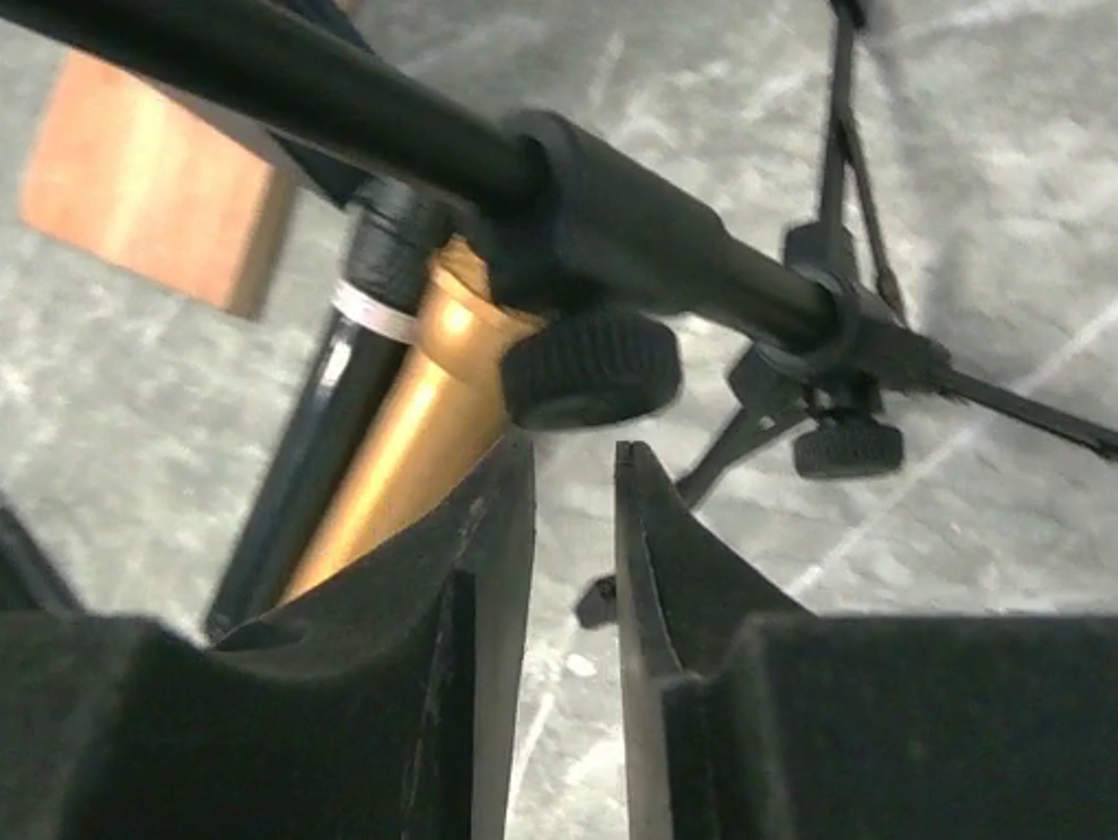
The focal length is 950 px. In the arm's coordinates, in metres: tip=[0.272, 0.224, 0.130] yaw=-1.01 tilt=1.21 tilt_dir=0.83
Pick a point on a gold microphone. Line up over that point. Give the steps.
Gold microphone: pixel (437, 426)
Where the gripper would land: (851, 508)
Offset right in the image ≈ -0.114 m
Offset up in the image ≈ 0.028 m
Image right, in the arm's axes = (cos(yaw), sin(yaw)) = (cos(-1.01), sin(-1.01)) = (0.532, -0.847)
Image up, in the arm's axes = (-sin(yaw), cos(yaw)) = (0.847, 0.532)
Move = offset right × image right + offset up × image up = -0.114 × (0.532, -0.847) + 0.028 × (0.847, 0.532) = (-0.037, 0.111) m
New position = tip + move = (0.272, 0.224) + (-0.037, 0.111) = (0.235, 0.335) m
Distance to move = √((-0.037)² + 0.111²) = 0.117 m
Lined up to begin with (within 0.02 m)? 0.117 ≥ 0.02, so no
